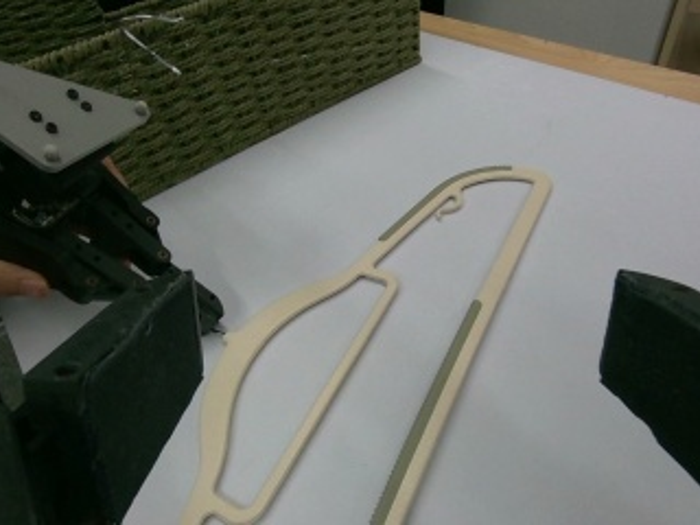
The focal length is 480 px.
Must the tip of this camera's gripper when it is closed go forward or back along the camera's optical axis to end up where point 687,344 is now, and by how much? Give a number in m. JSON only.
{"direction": "back", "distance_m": 0.037}

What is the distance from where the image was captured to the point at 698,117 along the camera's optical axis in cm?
36.2

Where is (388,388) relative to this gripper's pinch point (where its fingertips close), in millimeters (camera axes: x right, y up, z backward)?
(8, -56, -123)

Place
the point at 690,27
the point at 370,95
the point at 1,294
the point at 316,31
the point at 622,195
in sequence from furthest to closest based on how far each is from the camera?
the point at 690,27
the point at 370,95
the point at 316,31
the point at 622,195
the point at 1,294

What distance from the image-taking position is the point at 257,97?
0.397 metres

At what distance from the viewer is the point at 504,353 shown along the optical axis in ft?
0.789

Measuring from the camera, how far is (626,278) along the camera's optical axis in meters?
0.089

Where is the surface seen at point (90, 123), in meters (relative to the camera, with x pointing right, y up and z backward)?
(-0.119, 0.064, -0.219)

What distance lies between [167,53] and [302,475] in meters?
0.295

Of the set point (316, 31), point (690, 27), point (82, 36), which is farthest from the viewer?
point (690, 27)

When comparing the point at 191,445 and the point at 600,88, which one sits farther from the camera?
the point at 600,88

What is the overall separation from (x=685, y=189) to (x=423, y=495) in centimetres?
26.5

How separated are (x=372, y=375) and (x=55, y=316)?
21.1 centimetres

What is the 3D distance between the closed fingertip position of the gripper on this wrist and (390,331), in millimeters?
151

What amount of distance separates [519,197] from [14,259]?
29.7 centimetres

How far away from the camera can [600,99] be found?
400mm

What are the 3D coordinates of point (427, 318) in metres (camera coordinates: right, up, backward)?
(0.043, -0.031, -0.262)

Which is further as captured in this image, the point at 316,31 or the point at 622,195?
the point at 316,31

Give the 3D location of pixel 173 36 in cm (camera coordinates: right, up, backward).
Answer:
(-12.4, 16.0, -33.6)

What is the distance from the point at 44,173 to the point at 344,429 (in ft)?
0.601

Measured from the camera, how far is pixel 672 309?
7.9cm

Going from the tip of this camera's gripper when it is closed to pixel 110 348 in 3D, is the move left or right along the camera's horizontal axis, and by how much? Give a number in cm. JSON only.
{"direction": "left", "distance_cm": 4.4}

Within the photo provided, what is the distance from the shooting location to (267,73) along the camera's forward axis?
1.286ft

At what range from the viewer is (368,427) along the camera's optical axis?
222 mm

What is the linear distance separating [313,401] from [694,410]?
182 mm

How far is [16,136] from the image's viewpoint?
19.7 centimetres

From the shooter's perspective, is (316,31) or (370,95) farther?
(370,95)
